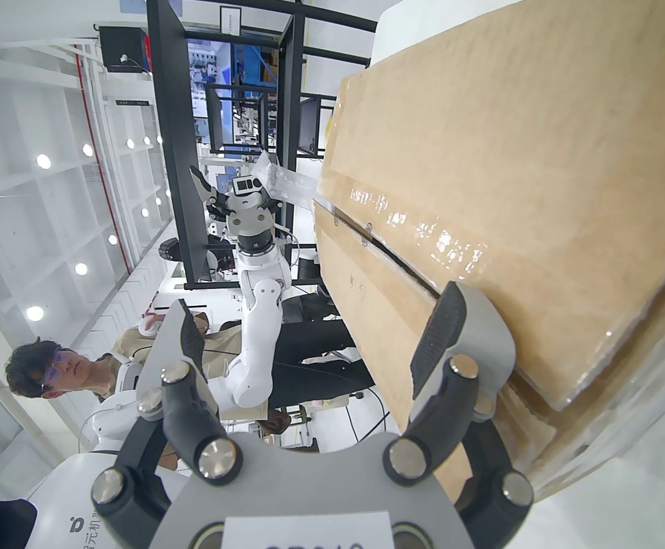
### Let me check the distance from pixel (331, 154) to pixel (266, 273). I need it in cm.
~27.5 cm

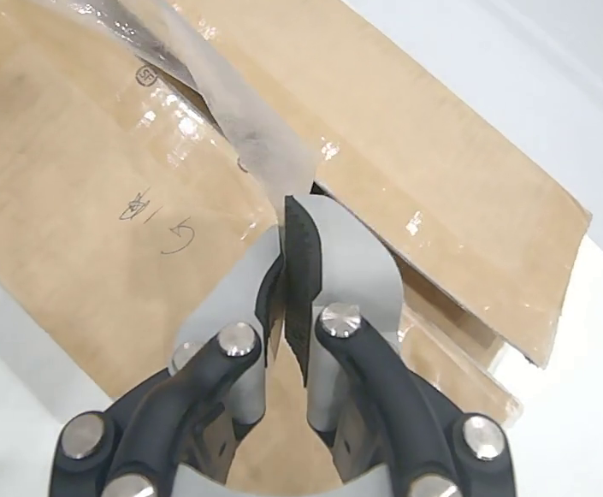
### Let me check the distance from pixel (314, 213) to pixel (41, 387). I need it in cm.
~32.0 cm

